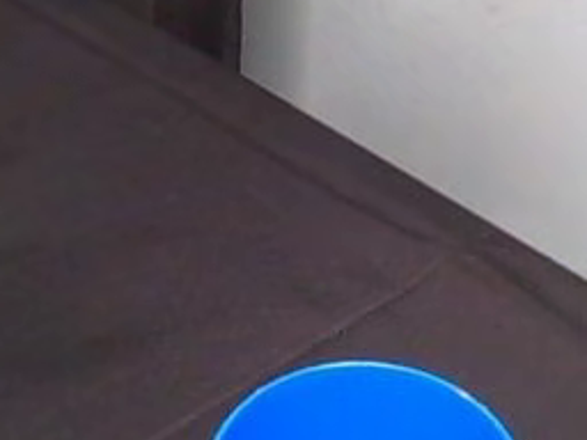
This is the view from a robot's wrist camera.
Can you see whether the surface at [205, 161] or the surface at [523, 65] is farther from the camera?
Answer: the surface at [523, 65]
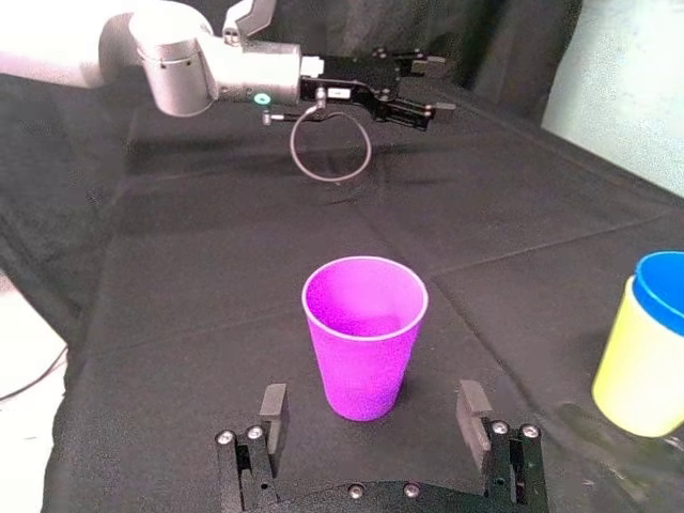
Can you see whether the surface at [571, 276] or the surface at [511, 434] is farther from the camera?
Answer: the surface at [571, 276]
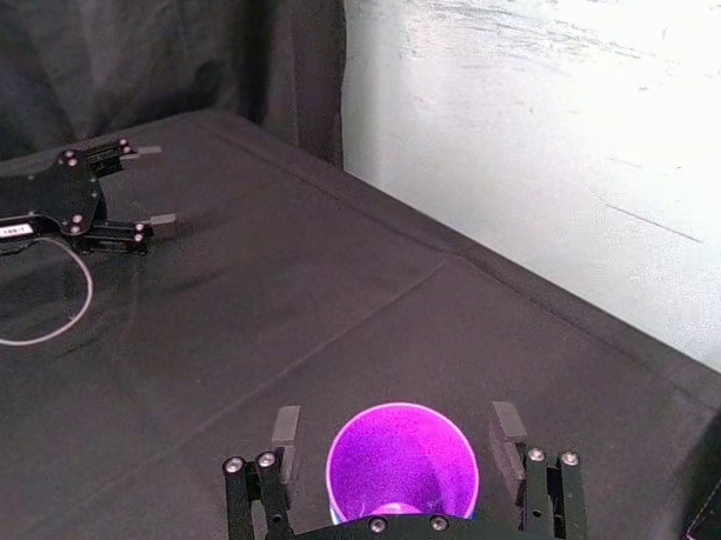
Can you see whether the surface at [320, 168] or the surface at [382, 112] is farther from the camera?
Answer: the surface at [382, 112]
